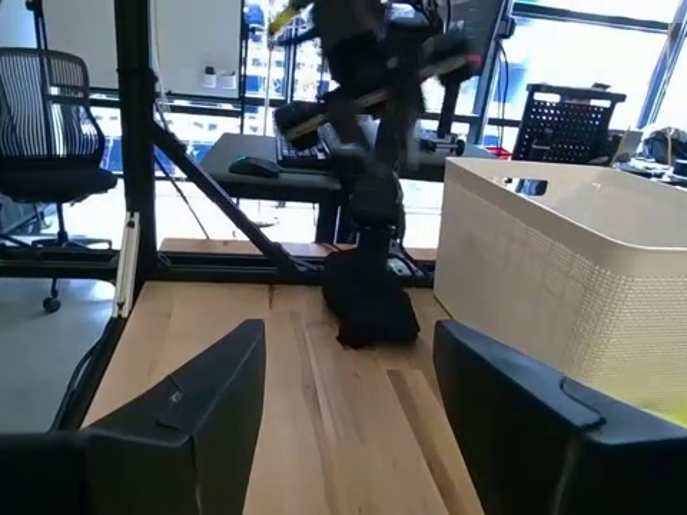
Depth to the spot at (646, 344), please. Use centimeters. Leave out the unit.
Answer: 43.5
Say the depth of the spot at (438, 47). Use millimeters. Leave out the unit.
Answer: 390
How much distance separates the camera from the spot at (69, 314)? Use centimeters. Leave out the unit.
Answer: 218.1
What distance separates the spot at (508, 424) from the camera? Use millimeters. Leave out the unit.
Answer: 76
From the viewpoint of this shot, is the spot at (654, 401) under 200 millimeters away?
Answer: no
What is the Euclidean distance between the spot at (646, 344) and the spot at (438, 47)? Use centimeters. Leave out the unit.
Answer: 32.4
